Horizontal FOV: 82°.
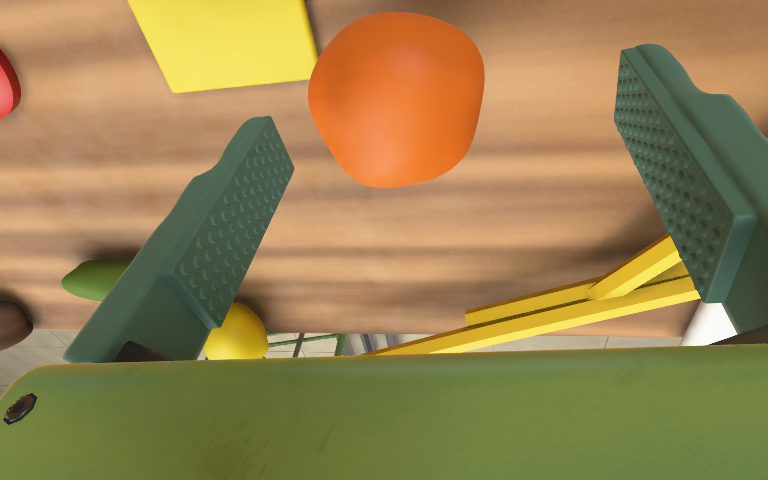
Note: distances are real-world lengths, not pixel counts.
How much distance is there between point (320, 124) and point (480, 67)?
2.56 inches

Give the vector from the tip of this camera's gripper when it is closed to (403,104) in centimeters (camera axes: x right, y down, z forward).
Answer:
(-0.9, -0.8, 1.3)

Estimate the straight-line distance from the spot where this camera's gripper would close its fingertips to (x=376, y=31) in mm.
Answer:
39

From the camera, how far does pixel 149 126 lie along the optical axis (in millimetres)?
289

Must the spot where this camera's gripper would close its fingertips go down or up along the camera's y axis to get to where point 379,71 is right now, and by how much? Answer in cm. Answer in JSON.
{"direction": "up", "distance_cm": 1.8}

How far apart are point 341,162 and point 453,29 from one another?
0.065 meters

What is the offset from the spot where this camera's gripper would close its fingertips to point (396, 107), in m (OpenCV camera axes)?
(-0.011, -0.008, 0.014)

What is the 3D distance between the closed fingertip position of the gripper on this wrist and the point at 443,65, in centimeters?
2.5

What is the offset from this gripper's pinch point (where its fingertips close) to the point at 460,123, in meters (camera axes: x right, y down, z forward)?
(0.013, -0.006, 0.028)

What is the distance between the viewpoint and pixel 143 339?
0.301 ft

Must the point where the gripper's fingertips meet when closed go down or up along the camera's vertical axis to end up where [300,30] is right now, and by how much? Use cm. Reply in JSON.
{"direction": "up", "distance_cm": 7.0}

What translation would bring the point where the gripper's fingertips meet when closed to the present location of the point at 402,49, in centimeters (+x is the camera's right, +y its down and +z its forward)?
(-1.0, -2.5, 0.8)

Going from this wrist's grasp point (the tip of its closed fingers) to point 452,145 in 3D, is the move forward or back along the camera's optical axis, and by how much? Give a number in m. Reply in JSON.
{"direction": "forward", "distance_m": 0.032}

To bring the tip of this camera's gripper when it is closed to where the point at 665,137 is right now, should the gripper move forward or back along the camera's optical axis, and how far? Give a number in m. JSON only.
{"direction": "back", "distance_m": 0.048}

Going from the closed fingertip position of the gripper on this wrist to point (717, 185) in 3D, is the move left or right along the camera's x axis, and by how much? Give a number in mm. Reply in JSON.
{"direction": "right", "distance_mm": 41}

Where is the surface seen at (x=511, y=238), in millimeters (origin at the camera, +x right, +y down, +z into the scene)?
(91, -1, 317)

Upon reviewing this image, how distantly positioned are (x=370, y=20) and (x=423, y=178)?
2.44 inches

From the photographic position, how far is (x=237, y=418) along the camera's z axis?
5.0 centimetres

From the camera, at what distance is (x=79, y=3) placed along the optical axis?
0.790 feet

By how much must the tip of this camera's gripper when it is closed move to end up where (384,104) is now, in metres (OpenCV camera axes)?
(-0.016, -0.009, 0.014)
